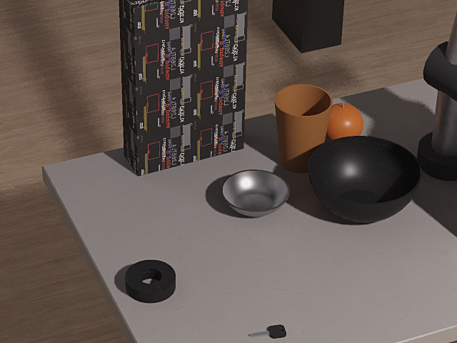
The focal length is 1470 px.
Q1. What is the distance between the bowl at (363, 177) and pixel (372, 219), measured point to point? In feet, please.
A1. approximately 0.4 feet

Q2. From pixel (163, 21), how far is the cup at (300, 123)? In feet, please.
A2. approximately 0.9 feet

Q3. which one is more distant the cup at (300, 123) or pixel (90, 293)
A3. pixel (90, 293)

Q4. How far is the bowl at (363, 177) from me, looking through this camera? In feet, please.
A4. approximately 7.3 feet

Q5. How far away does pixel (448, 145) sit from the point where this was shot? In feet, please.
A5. approximately 7.3 feet

